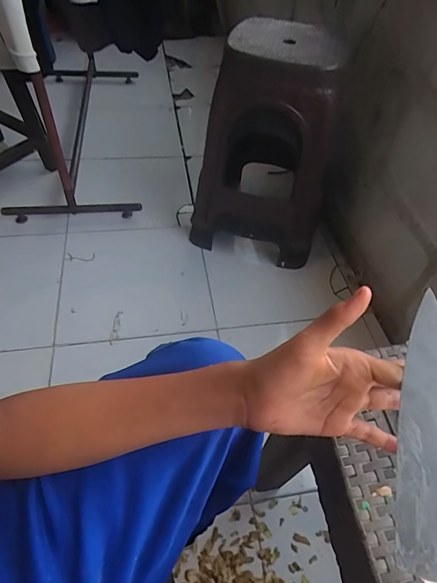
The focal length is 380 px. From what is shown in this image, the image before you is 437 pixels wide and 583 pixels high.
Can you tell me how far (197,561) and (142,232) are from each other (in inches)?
35.24

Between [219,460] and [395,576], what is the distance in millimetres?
171

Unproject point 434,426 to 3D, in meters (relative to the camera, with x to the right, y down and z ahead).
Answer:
(0.149, 0.093, 0.265)

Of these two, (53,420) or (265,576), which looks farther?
(265,576)

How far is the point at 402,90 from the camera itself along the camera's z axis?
33.73 inches

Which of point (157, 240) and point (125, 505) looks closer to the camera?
point (125, 505)

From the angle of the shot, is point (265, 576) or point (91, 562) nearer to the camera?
point (91, 562)

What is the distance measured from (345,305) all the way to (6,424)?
0.295m

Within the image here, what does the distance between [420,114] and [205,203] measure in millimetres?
554

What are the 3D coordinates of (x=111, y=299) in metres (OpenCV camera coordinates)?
(-0.295, 0.022, 1.061)

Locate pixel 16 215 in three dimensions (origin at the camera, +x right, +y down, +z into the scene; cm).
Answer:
(-68.0, -25.5, 129.2)

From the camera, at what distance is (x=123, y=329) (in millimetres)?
1004

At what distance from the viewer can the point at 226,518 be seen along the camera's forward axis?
723mm

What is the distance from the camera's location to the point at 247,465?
397 mm

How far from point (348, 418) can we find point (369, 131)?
0.839m

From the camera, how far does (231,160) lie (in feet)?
3.351

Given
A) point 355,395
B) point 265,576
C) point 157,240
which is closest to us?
point 355,395

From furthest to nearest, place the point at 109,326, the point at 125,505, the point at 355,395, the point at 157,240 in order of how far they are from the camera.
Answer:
the point at 157,240
the point at 109,326
the point at 125,505
the point at 355,395

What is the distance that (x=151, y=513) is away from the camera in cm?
34.4

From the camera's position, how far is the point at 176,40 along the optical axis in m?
2.287

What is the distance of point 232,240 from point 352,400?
852 mm

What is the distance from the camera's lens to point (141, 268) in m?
1.131

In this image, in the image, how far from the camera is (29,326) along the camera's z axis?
1.205 m
